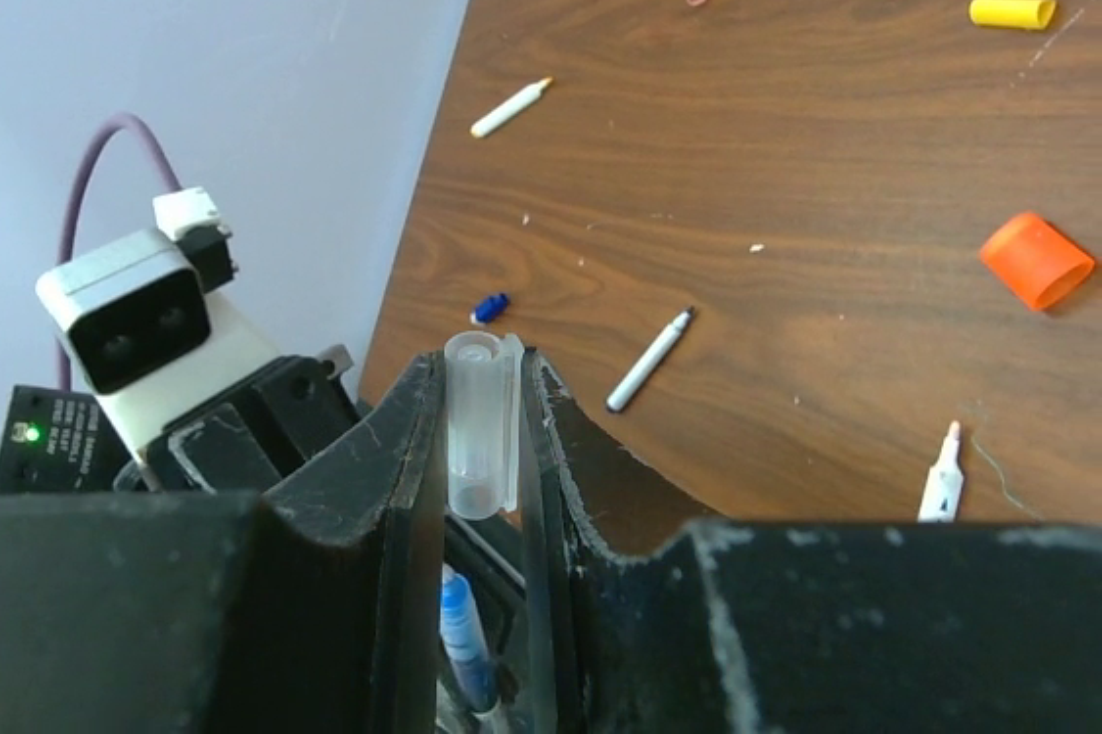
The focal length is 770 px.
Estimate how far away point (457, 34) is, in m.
0.827
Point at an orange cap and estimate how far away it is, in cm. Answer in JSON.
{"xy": [1026, 253], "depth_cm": 29.7}
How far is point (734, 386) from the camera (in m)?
0.417
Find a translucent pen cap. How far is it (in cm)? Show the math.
Position in the image: (482, 363)
Edges: (484, 333), (484, 517)
Size in the image = 517 - 333 = 184 px
True size: about 3.7 cm
Distance = focal length * true size / size in the image = 770 * 3.7 / 184 = 15.5 cm
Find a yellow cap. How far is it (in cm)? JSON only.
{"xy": [991, 10], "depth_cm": 33.6}
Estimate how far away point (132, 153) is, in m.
0.708
